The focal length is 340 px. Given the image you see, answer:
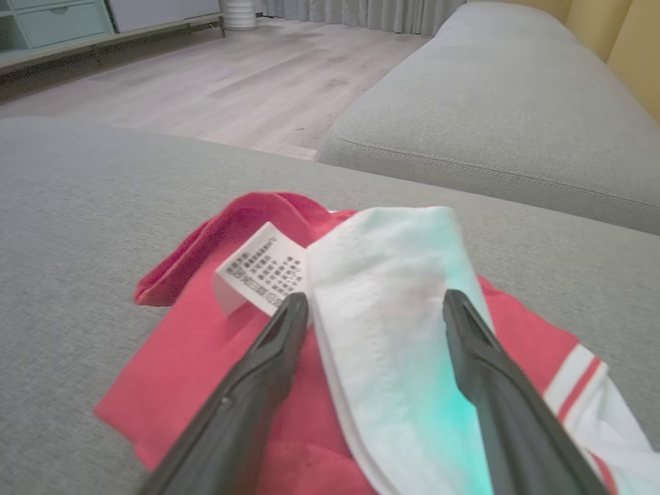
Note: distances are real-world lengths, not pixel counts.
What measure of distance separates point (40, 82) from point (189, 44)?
102.3 centimetres

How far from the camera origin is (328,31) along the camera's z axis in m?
3.041

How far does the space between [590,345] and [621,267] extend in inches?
3.77

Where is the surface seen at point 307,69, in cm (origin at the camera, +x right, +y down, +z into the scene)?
(-12.2, -102.0, 205.9)

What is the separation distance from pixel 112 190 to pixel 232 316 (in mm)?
224

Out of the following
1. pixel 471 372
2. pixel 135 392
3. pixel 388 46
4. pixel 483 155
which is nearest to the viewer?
pixel 471 372

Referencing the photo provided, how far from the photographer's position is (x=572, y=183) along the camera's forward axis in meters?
0.395

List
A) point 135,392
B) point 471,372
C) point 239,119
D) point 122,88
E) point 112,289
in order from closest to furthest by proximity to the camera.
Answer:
point 471,372 → point 135,392 → point 112,289 → point 239,119 → point 122,88

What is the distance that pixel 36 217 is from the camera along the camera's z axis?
0.266m

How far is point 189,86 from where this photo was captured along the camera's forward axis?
1.808 m

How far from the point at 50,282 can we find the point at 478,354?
0.238 m

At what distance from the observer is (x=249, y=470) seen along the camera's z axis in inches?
2.54

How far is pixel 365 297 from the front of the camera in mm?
105

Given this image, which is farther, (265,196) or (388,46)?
(388,46)

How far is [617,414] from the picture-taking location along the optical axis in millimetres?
126

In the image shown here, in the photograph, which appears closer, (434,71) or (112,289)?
(112,289)

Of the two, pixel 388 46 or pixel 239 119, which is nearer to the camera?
pixel 239 119

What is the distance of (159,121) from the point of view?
145.1 centimetres

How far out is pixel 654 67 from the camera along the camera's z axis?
707 mm

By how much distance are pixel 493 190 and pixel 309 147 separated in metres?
0.913

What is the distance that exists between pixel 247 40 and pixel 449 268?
119.95 inches

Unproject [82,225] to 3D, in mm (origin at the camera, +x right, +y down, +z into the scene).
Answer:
(-171, -15, 255)

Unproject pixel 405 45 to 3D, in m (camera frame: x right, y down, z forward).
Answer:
(0.593, -1.564, 2.689)
